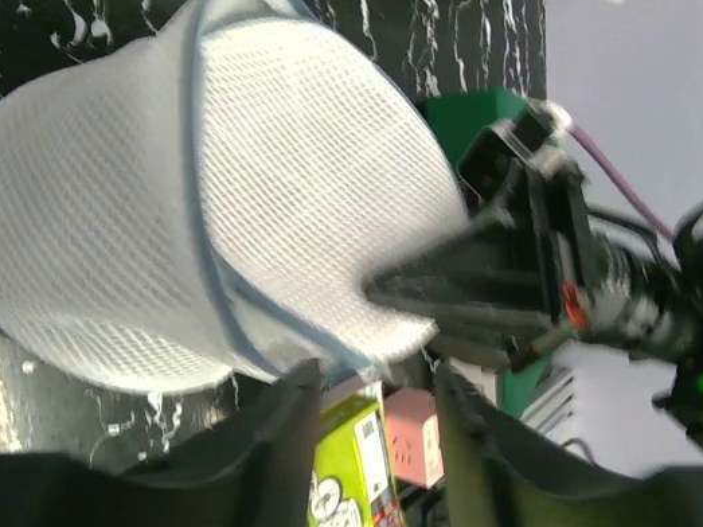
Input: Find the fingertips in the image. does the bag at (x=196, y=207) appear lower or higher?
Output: Higher.
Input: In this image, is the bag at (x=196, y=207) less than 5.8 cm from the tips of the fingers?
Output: No.
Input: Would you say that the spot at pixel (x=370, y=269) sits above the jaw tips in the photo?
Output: Yes.
